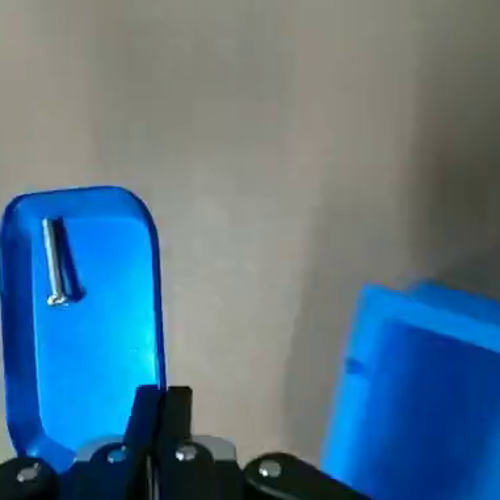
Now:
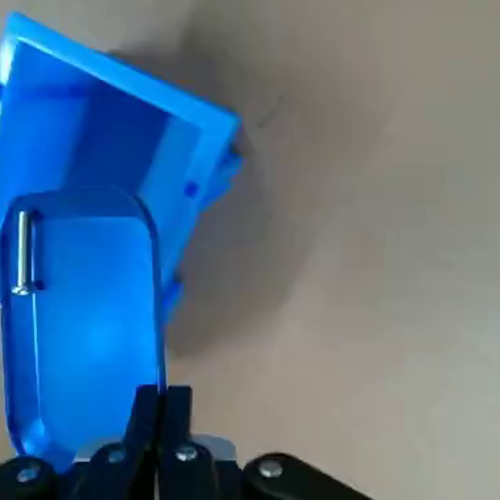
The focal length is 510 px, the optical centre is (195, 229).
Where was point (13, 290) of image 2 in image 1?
moved
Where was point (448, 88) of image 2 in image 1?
out of view
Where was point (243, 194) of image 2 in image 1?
out of view
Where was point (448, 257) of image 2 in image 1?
out of view
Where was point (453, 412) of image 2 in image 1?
out of view
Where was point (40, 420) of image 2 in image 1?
moved
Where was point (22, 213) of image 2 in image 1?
moved
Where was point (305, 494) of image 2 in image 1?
on the gripper
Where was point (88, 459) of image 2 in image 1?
on the gripper
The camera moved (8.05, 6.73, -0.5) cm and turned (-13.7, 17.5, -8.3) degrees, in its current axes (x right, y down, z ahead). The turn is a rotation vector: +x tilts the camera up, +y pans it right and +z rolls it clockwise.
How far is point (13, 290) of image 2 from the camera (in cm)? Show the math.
Match in image 1: it moved, so can't triangulate
Depth by eye ~ 16.9 cm
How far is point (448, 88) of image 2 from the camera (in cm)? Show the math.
Match in image 1: out of view, so can't triangulate
Depth by eye ~ 24.3 cm
